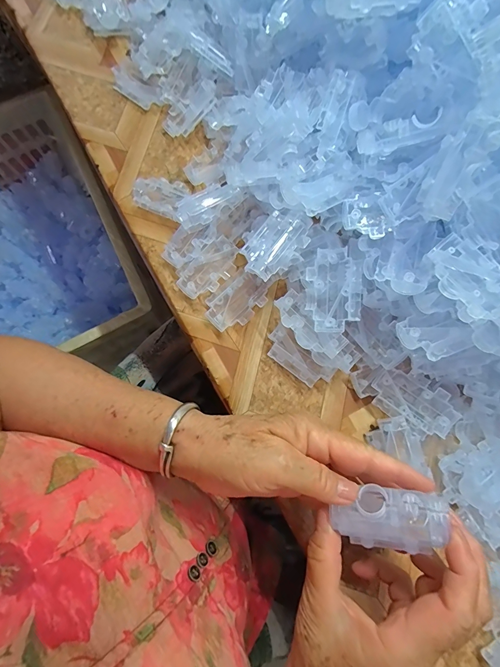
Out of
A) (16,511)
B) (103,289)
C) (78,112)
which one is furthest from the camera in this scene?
(103,289)

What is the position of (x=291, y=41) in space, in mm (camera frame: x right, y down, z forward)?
(40, -283, 317)

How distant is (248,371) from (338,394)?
0.286 ft

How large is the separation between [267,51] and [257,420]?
35.8cm

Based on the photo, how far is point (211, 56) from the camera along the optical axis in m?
0.343

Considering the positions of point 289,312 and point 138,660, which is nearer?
point 138,660

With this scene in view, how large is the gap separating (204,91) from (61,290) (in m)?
0.645

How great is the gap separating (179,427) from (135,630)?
12.0 centimetres

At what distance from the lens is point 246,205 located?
1.117 ft

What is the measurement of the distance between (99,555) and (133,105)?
1.442ft

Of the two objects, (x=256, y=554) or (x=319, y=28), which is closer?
(x=319, y=28)

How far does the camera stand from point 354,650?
18.7cm

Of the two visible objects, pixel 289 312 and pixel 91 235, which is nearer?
pixel 289 312

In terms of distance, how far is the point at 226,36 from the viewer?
13.69 inches

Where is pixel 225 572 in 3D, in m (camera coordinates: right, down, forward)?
(-0.021, 0.213, 0.290)

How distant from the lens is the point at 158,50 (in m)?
0.357

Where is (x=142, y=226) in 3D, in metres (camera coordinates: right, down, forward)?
(-0.114, -0.113, 0.347)

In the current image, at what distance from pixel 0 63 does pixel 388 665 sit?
1014 millimetres

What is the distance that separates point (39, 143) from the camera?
0.804 metres

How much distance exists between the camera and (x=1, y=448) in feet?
0.617

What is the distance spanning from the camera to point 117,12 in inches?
14.61

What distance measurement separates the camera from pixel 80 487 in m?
0.209

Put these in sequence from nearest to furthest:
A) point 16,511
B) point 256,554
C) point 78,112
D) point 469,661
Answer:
point 16,511, point 469,661, point 78,112, point 256,554
